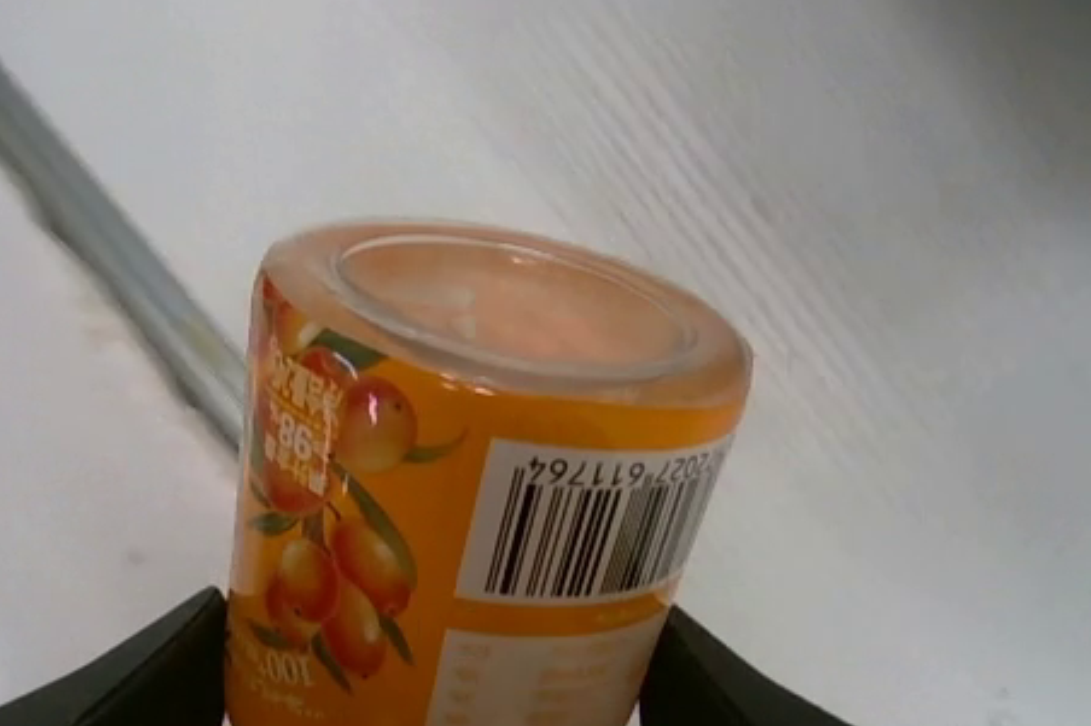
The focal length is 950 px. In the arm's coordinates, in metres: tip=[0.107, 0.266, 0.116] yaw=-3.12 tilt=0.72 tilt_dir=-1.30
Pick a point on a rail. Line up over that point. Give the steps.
Rail: at (90, 203)
Going straight down, the gripper lands at: (436, 611)
Offset right in the image ≈ -0.121 m
Offset up in the image ≈ 0.077 m
Image right, in the arm's axes = (cos(yaw), sin(yaw)) = (cos(-3.12), sin(-3.12)) = (-1.000, -0.022)
Image up, in the arm's axes = (-sin(yaw), cos(yaw)) = (0.022, -1.000)
Move = offset right × image right + offset up × image up = -0.121 × (-1.000, -0.022) + 0.077 × (0.022, -1.000) = (0.123, -0.074) m
Goal = tip + move = (0.107, 0.266) + (0.123, -0.074) = (0.230, 0.192) m
Length of the move = √(0.123² + (-0.074)²) = 0.144 m
Lined up before moving (within 0.02 m)? 0.144 ≥ 0.02, so no
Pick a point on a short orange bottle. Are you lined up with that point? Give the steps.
Short orange bottle: at (476, 565)
Going straight down, the gripper lands at: (436, 611)
Offset right in the image ≈ 0.015 m
Offset up in the image ≈ 0.019 m
Image right, in the arm's axes = (cos(yaw), sin(yaw)) = (cos(-3.12), sin(-3.12)) = (-1.000, -0.022)
Image up, in the arm's axes = (-sin(yaw), cos(yaw)) = (0.022, -1.000)
Move = offset right × image right + offset up × image up = 0.015 × (-1.000, -0.022) + 0.019 × (0.022, -1.000) = (-0.015, -0.019) m
Goal = tip + move = (0.107, 0.266) + (-0.015, -0.019) = (0.092, 0.247) m
Length of the move = √((-0.015)² + (-0.019)²) = 0.024 m
Lined up (within 0.02 m)? 0.024 ≥ 0.02, so no
